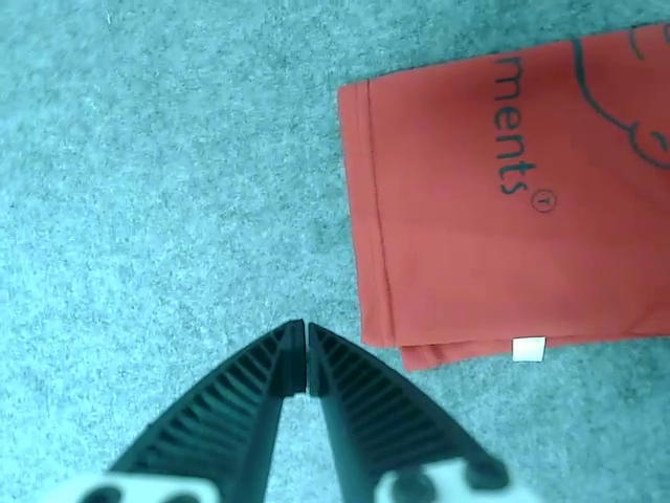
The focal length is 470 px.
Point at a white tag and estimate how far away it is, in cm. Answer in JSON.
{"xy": [529, 350], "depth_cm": 22.7}
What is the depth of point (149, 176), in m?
0.29
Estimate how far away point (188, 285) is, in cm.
29.3
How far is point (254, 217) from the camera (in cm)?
27.8
